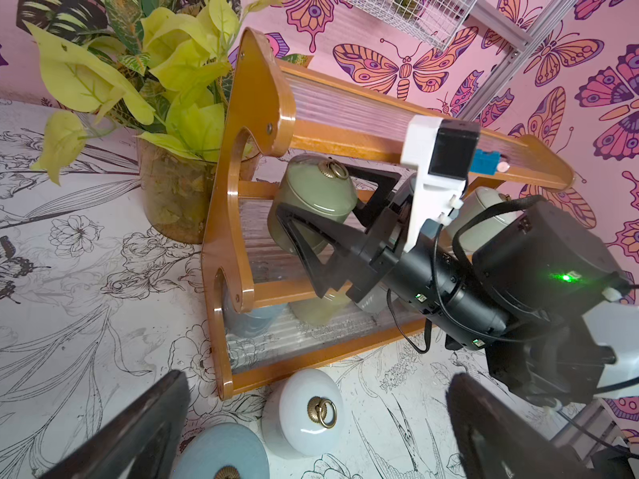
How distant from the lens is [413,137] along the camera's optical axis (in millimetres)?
176

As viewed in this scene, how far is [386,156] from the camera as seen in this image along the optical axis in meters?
0.199

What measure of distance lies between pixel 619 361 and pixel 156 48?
434 millimetres

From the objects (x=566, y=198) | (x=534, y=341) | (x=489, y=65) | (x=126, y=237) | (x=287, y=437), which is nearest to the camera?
(x=534, y=341)

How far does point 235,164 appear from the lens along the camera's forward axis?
24.6 cm

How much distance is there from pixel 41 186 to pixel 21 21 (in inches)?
7.81

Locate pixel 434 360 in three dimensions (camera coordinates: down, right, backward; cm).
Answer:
(20.2, 20.5, -48.1)

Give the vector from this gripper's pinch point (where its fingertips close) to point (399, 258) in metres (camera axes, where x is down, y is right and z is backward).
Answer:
(-0.036, 0.058, -0.099)

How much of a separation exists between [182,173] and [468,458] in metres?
0.371

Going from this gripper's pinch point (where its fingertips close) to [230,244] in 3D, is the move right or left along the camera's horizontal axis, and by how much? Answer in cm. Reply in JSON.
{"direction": "left", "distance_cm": 8.3}

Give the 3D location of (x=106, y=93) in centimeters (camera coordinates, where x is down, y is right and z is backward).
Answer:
(-12.3, -19.1, -23.9)

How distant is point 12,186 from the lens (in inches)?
13.88

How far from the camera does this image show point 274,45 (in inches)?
20.48

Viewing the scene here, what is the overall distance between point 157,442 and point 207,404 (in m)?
0.277

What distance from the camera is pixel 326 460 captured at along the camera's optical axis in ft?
1.078

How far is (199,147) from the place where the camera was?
292 millimetres

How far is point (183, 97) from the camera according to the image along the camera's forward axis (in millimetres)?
263

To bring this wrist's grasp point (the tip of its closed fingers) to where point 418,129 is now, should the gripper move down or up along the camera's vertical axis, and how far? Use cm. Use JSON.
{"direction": "up", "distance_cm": 11.6}

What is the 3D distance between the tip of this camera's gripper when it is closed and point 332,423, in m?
0.220

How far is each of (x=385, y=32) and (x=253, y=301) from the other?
0.611 metres

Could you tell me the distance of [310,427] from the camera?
0.870 ft

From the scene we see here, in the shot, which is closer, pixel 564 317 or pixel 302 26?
pixel 564 317

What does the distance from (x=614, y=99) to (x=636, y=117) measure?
0.177 ft

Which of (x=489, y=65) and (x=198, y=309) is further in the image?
(x=489, y=65)

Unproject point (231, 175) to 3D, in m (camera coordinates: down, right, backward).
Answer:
(-0.056, -0.082, -0.249)

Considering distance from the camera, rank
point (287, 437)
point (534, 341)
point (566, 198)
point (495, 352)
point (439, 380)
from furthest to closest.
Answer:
point (566, 198) > point (439, 380) > point (287, 437) > point (495, 352) > point (534, 341)

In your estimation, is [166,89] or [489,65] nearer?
[166,89]
